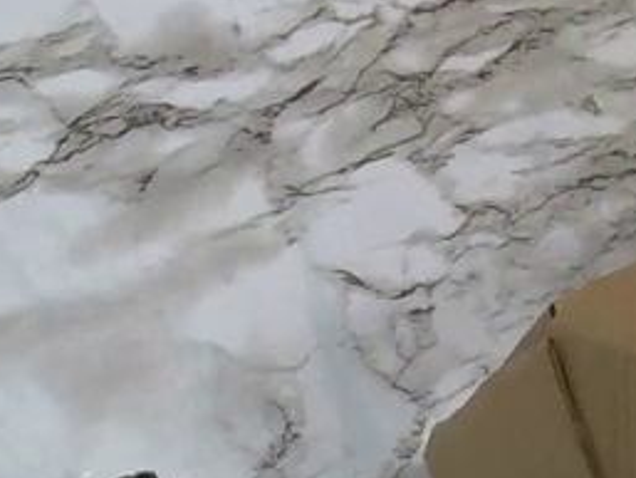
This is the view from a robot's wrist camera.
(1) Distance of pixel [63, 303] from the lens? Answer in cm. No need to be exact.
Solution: 27
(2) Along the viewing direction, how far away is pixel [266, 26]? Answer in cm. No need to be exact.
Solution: 30
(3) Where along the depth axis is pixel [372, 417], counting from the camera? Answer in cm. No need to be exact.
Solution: 26
